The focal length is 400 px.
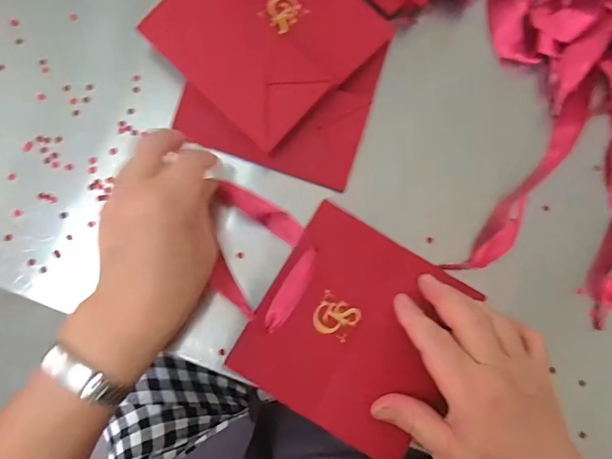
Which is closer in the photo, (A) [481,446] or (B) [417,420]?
(A) [481,446]

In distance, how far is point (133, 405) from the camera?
403 millimetres

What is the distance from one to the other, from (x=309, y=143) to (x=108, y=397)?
0.22 m

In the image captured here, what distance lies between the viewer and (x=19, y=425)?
190 millimetres

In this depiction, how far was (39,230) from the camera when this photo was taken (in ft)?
0.91

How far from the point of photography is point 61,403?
20.1cm

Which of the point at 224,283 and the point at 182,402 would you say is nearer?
the point at 224,283

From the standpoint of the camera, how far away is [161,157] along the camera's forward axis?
0.783ft

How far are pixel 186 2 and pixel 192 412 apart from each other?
15.47 inches

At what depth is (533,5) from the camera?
0.34m

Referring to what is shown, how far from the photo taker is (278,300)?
0.907 ft

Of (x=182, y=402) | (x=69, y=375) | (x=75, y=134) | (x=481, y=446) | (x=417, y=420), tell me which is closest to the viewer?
(x=69, y=375)

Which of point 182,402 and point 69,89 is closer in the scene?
point 69,89

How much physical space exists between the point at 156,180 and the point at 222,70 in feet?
0.39

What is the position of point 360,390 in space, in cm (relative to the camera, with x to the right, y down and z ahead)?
(3.7, 11.3, 28.1)

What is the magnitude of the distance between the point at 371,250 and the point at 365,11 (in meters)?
0.18

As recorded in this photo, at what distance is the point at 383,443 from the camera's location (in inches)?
10.86

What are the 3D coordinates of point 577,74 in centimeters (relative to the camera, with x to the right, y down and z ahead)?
(20.3, -11.6, 33.8)

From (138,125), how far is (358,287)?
207mm

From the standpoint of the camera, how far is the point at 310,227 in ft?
0.96

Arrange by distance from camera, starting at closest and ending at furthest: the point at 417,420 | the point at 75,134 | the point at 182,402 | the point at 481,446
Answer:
1. the point at 481,446
2. the point at 417,420
3. the point at 75,134
4. the point at 182,402

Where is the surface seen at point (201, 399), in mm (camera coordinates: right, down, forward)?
(-119, 193, 434)

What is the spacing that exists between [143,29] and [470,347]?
319mm
